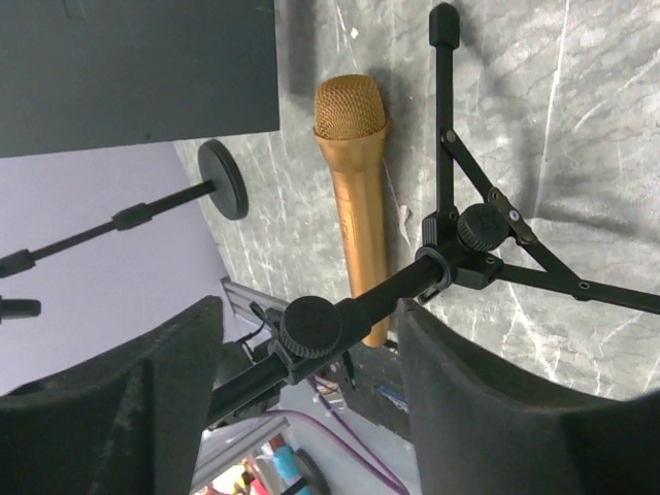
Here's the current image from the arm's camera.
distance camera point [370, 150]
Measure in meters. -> 0.284 m, roughly.
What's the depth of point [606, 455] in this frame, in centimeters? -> Depth: 3.9 cm.
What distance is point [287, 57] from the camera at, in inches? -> Close to 14.3 in.
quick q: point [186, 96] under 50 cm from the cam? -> yes
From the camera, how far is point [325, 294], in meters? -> The depth is 0.498 m.
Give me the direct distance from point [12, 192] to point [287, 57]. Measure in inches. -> Roughly 20.9 in.
